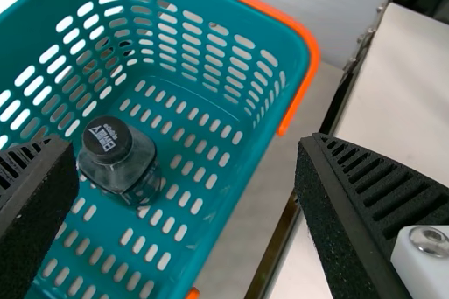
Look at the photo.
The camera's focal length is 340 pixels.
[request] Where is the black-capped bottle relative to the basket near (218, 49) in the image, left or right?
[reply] left
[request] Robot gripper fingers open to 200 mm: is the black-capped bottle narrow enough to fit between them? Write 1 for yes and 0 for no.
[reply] 1
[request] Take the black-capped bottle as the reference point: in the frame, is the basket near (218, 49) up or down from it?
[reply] up
